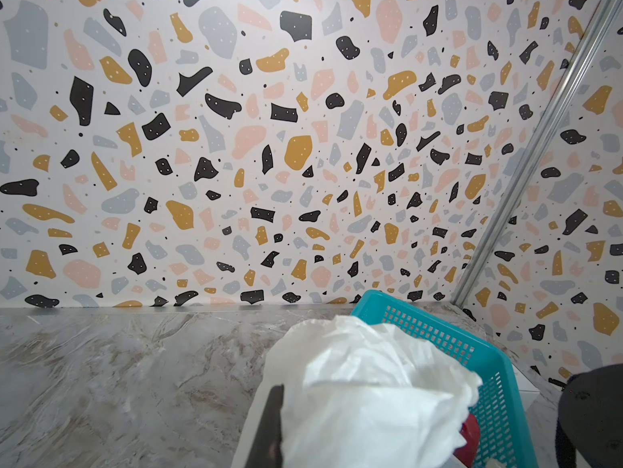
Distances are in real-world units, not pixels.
[request] Measure the point at (x=612, y=144) to the point at (x=156, y=88), straight line. A rough figure will do.
[reply] approximately 923 mm
[request] The point at (x=395, y=197) is how far from the camera? A rough figure will do.
[reply] approximately 678 mm
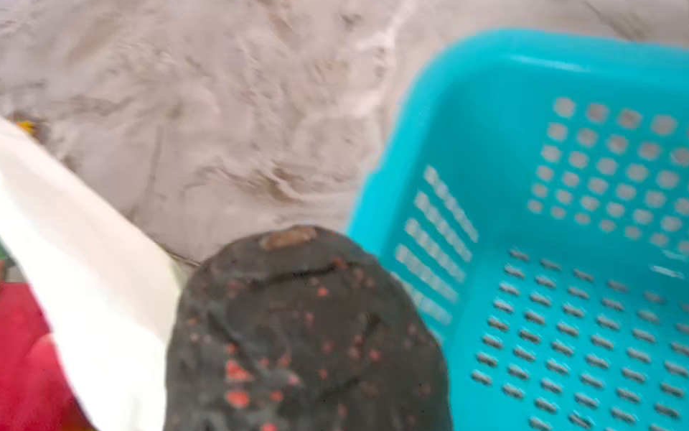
[request] Measure the point at (x=178, y=216) to the point at (x=639, y=325), straight line. A rough figure will do.
[reply] approximately 273 mm
[request] The point at (x=24, y=83) is how far from the camera? A rough figure will do.
[reply] approximately 411 mm
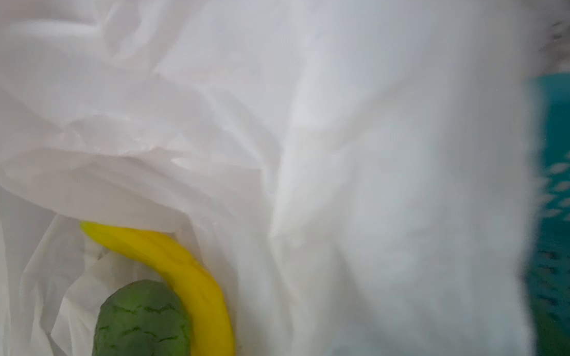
[request] Measure the point at (x=51, y=340) to the point at (x=47, y=296), straight line. A rough figure will do.
[reply] approximately 32 mm
[request] The point at (x=564, y=163) is how far from the camera? A rough figure will do.
[reply] approximately 216 mm
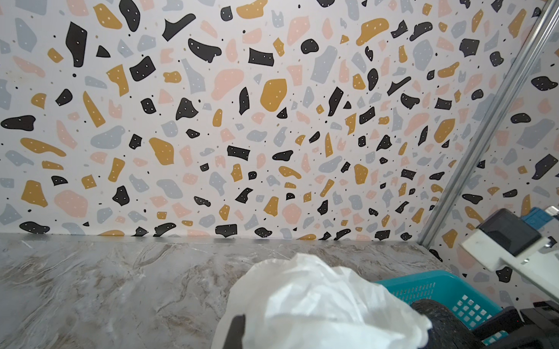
[request] Measure the point at (x=34, y=21) to the point at (x=76, y=280), straight line. A rough figure will do.
[reply] approximately 386 mm
[request] The point at (x=550, y=304) is how far from the camera? A rough figure will do.
[reply] approximately 253 mm
